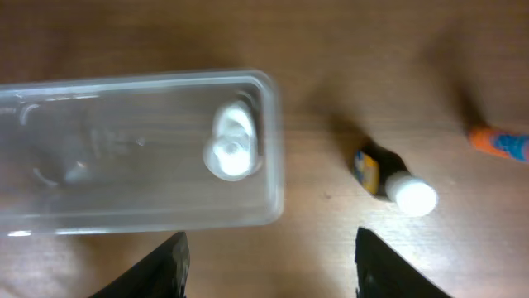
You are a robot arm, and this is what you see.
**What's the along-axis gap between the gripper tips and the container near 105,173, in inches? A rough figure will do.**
Roughly 9 in.

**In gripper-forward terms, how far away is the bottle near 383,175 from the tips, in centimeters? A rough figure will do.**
Something like 15 cm.

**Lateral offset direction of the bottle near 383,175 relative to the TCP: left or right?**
Should be right.

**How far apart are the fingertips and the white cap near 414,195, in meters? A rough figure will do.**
About 0.18 m straight-line.

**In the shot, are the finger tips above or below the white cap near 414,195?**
The finger tips appear below the white cap near 414,195 in the shot.

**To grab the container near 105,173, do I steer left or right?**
I'm going with left.

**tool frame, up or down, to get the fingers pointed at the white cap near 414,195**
It's down.

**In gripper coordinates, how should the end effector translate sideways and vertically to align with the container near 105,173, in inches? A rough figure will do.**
Shift 8 in left and 4 in down.

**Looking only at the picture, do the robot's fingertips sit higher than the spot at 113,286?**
Yes.

